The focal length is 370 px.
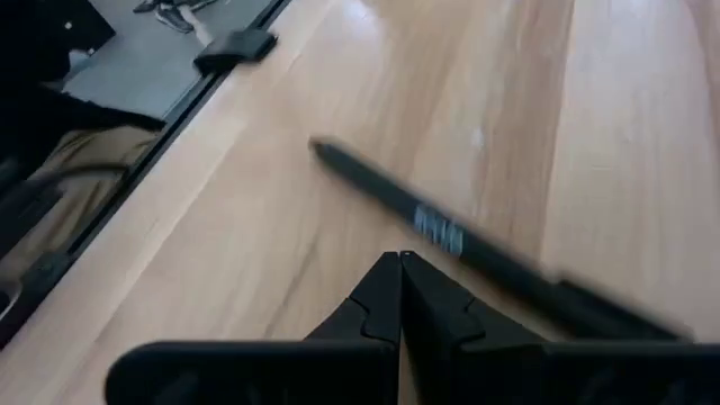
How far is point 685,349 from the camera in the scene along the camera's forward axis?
1.33 inches

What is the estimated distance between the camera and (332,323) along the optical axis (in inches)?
2.53

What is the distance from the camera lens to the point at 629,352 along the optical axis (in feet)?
0.11

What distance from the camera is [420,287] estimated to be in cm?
7.9

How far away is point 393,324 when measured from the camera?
6.4cm

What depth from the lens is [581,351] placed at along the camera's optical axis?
0.03 metres

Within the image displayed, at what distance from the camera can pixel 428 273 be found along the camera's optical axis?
8.6 cm

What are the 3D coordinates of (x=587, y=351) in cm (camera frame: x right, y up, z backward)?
(2.1, -1.4, -3.4)

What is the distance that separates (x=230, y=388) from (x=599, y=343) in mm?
36

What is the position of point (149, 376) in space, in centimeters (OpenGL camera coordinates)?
(-2.0, -1.7, -3.4)

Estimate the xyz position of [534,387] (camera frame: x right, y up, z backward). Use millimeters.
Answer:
(17, -18, -35)

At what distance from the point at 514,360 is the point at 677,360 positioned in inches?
0.55

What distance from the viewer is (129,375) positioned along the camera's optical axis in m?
0.03

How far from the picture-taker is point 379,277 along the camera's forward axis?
3.33 inches
